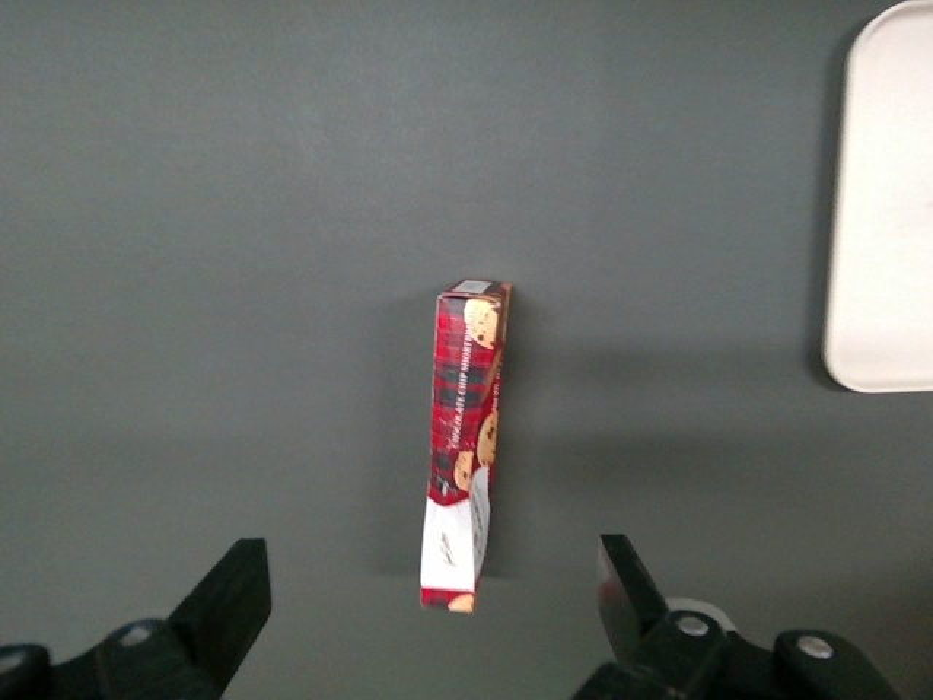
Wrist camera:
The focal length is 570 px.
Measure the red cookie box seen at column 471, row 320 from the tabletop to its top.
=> It stands 9.5 cm high.
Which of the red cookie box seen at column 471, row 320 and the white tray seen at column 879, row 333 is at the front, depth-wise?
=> The red cookie box, I think.
